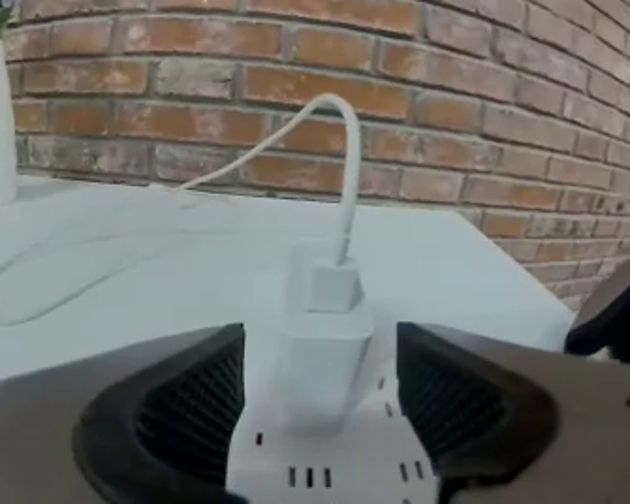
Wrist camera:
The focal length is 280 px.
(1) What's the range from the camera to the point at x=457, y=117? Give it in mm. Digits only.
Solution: 367
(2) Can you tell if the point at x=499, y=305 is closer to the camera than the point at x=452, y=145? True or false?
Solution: true
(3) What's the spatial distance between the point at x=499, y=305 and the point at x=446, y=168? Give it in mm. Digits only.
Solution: 250
